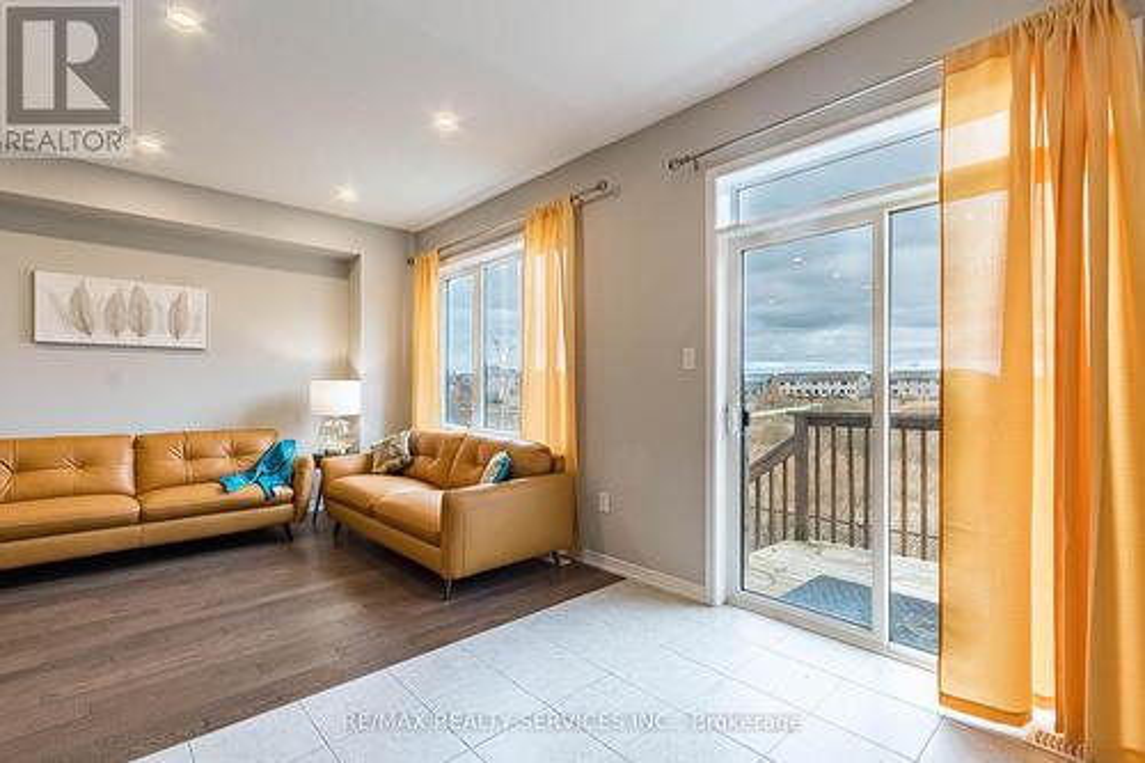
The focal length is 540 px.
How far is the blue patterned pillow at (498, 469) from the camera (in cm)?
353.1
